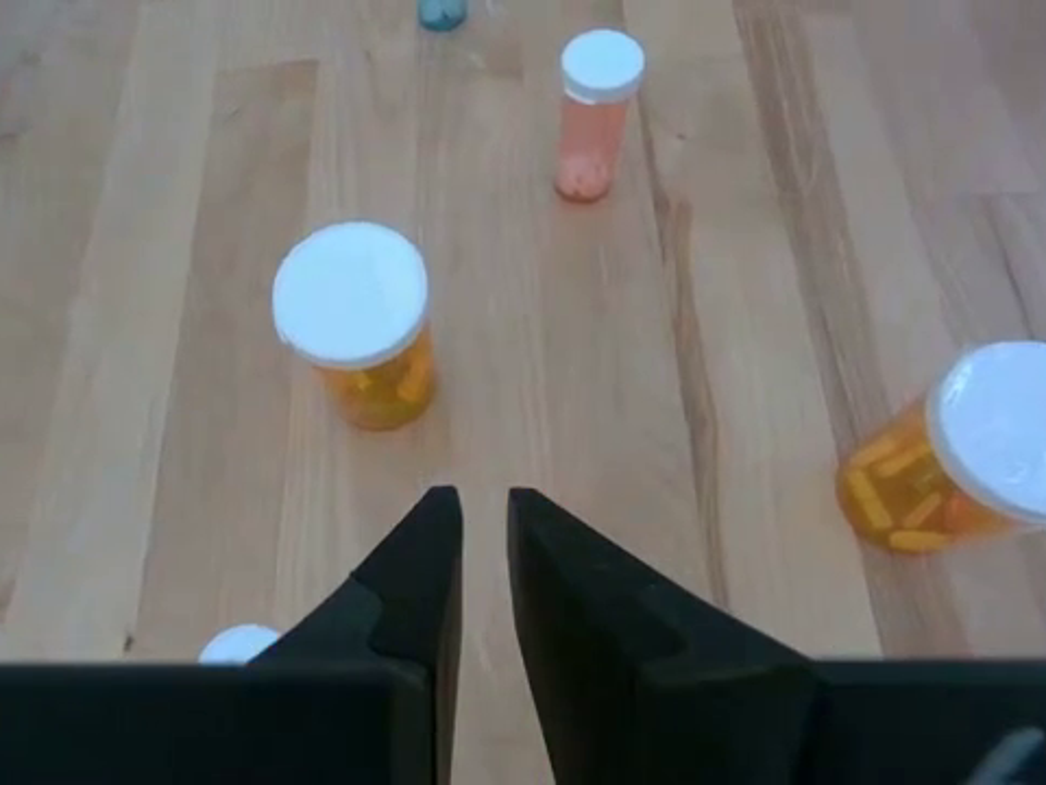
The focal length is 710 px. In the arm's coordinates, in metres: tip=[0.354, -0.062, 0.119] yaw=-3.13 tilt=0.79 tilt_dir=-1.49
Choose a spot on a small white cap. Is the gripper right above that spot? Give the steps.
Small white cap: at (351, 275)
Where the gripper would land: (487, 630)
Gap right in the picture: about -0.034 m
Gap up in the picture: about 0.087 m
Picture right, in the arm's axes = (cos(yaw), sin(yaw)) = (cos(-3.13), sin(-3.13)) = (-1.000, -0.012)
Picture up, in the arm's axes = (-sin(yaw), cos(yaw)) = (0.012, -1.000)
Move = gap right * picture right + gap up * picture up = -0.034 * (-1.000, -0.012) + 0.087 * (0.012, -1.000) = (0.035, -0.087) m
New position = tip + move = (0.354, -0.062) + (0.035, -0.087) = (0.389, -0.149) m
Distance to move = sqrt(0.035^2 + (-0.087)^2) = 0.094 m
Lined up (within 0.02 m)? 0.094 >= 0.02, so no
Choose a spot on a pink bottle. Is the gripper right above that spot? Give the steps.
Pink bottle: at (602, 55)
Where the gripper would land: (487, 630)
Gap right in the picture: about 0.045 m
Gap up in the picture: about 0.168 m
Picture right, in the arm's axes = (cos(yaw), sin(yaw)) = (cos(-3.13), sin(-3.13)) = (-1.000, -0.012)
Picture up, in the arm's axes = (-sin(yaw), cos(yaw)) = (0.012, -1.000)
Move = gap right * picture right + gap up * picture up = 0.045 * (-1.000, -0.012) + 0.168 * (0.012, -1.000) = (-0.043, -0.169) m
New position = tip + move = (0.354, -0.062) + (-0.043, -0.169) = (0.311, -0.231) m
Distance to move = sqrt((-0.043)^2 + (-0.169)^2) = 0.174 m
Lined up (within 0.02 m)? 0.174 >= 0.02, so no
